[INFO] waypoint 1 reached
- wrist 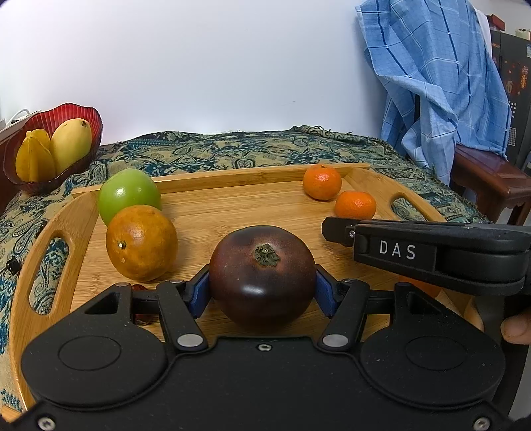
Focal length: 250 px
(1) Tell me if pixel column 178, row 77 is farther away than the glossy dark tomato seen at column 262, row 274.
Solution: yes
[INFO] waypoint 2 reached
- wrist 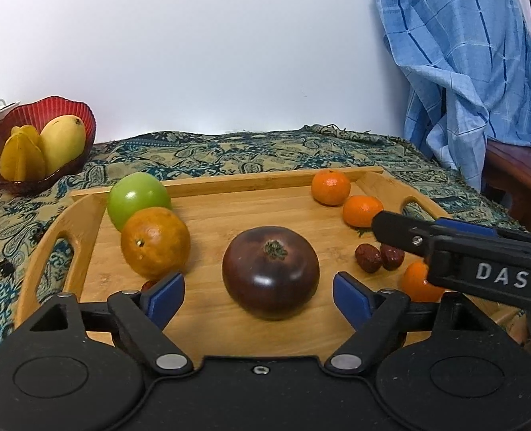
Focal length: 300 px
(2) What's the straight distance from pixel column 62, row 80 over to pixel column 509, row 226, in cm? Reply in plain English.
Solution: About 88.7 centimeters apart.
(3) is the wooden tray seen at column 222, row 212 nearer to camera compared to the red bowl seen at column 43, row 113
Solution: yes
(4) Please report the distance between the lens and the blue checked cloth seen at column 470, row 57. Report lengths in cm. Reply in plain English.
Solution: It's about 53.0 centimeters away.
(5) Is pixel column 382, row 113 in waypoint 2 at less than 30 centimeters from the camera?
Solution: no
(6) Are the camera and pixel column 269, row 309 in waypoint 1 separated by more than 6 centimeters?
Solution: yes
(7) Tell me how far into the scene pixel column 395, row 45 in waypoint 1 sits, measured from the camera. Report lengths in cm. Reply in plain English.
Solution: Maybe 52.0 centimeters.
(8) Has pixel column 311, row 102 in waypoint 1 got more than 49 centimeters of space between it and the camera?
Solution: yes
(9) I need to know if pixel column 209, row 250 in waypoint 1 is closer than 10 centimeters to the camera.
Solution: no
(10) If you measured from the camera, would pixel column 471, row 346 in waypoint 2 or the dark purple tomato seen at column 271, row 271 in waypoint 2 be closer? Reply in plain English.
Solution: Pixel column 471, row 346 in waypoint 2, I think.
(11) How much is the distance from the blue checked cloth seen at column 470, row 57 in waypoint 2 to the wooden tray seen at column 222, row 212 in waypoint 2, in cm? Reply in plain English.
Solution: 71.3 centimeters
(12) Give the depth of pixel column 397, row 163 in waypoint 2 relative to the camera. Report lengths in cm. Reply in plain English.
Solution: 48.0 centimeters.
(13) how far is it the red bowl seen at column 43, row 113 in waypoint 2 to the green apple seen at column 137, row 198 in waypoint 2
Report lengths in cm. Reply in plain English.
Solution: roughly 42.4 centimeters
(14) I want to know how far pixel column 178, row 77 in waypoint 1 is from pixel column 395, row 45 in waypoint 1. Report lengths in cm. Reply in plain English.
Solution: Around 60.2 centimeters.
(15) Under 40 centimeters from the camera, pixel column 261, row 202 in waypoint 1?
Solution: yes
